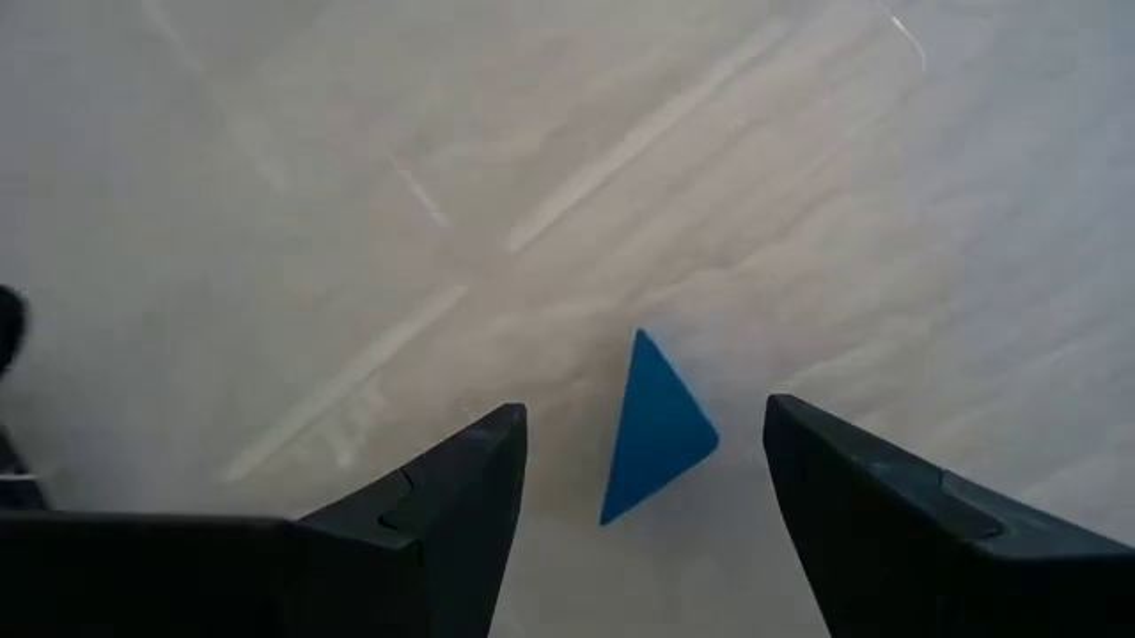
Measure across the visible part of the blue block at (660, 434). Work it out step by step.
Physical size ≈ 2.3 cm
Edges: (618, 426), (717, 445)
Size in pixels = √((717 - 618)² + (445 - 426)²) = 101 px
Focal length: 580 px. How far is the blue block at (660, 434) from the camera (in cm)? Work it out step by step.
Distance from the camera = focal length × physical size / size in pixels = 580 × 2.3 / 101 = 13.2 cm
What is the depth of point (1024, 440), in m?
0.134
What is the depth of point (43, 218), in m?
0.161
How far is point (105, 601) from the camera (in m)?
0.037
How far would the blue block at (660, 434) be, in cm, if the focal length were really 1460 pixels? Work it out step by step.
Distance from the camera = focal length × physical size / size in pixels = 1460 × 2.3 / 101 = 33.2 cm
